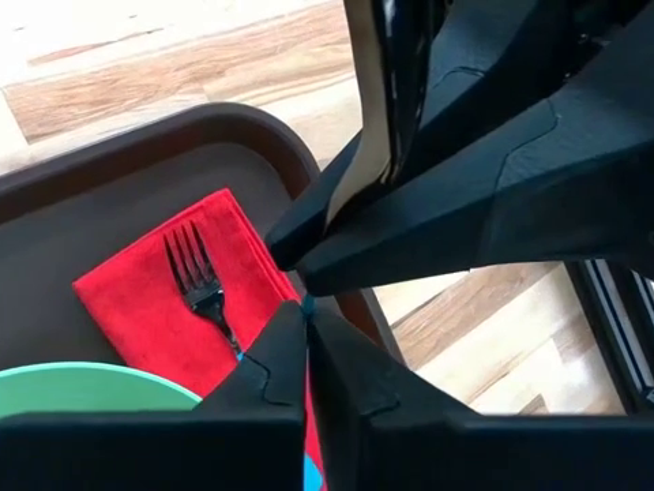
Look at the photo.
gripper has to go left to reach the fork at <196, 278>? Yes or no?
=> yes
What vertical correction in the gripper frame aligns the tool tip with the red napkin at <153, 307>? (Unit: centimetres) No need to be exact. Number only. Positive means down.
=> 7
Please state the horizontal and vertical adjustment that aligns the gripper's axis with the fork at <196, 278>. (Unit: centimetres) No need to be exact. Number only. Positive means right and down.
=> [-6, 6]
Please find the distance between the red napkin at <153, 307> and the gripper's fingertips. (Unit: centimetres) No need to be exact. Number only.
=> 19
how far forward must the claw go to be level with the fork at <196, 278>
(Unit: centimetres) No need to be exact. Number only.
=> 16
